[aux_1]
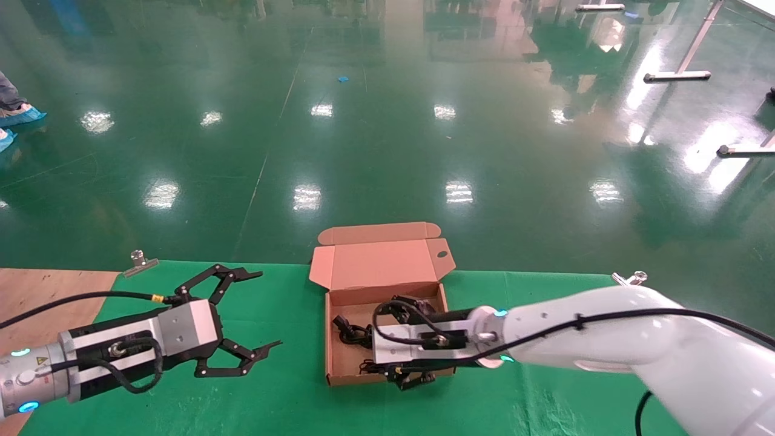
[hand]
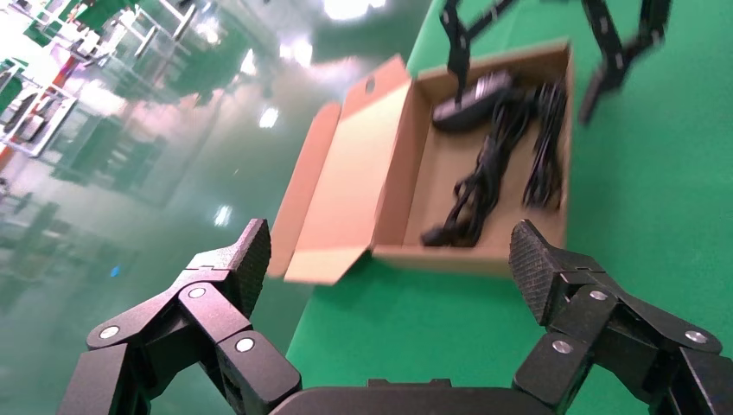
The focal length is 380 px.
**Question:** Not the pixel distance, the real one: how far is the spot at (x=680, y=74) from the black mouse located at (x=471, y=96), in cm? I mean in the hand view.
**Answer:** 19.7

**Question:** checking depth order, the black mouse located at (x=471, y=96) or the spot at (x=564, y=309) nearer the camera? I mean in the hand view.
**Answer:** spot at (x=564, y=309)

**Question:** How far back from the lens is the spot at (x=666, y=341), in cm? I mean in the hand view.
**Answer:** 9.0

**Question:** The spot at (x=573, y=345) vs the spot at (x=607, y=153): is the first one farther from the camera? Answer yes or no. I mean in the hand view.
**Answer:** no

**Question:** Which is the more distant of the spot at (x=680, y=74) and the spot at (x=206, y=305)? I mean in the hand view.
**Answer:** spot at (x=680, y=74)

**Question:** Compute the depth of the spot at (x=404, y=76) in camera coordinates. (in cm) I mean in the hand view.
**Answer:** 52.2

